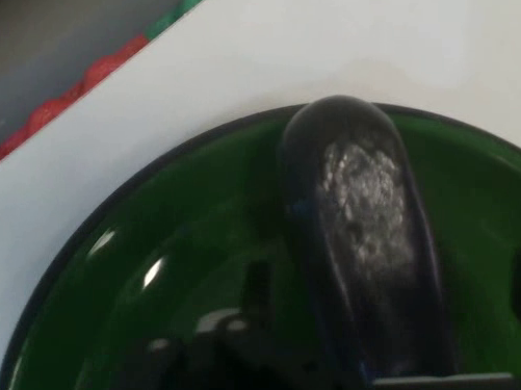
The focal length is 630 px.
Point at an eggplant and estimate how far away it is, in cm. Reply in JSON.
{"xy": [360, 238], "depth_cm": 19.6}
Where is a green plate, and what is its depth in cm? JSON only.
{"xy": [156, 260], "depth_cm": 23.7}
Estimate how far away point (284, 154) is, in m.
0.215
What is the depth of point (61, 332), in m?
0.225
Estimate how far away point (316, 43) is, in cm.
26.6
